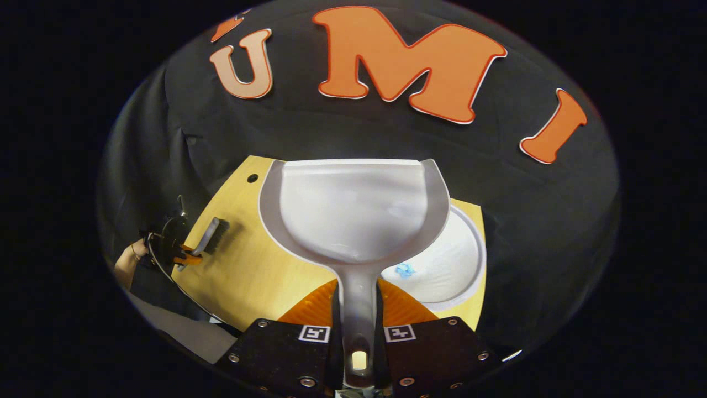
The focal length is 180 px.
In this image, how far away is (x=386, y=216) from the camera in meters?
0.170

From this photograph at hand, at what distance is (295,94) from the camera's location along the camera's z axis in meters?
0.361

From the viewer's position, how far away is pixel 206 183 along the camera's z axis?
26.67 inches

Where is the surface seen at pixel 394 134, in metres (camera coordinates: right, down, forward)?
(0.099, -0.197, 0.405)

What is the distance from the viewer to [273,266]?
16.04 inches

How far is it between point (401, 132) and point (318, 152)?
0.287m

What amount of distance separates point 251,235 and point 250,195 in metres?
0.174

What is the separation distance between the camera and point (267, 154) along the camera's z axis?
0.646 meters

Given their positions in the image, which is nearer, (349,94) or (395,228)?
(395,228)

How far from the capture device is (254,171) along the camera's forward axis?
0.614m

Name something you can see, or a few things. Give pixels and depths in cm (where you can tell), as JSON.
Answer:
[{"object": "white bin", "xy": [447, 265]}, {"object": "broom", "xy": [207, 235], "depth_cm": 36.4}, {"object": "small blue scrap", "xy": [406, 270]}, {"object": "grey dustpan", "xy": [353, 213], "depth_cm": 17.3}]

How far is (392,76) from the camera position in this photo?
0.844 ft

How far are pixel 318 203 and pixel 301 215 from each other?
2.3 cm

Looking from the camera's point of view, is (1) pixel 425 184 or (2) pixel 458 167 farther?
(2) pixel 458 167

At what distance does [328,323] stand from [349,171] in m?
0.158

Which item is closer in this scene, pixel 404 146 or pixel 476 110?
pixel 476 110

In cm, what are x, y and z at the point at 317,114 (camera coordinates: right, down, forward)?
(-9.8, -27.0, 41.0)

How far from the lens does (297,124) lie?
461mm
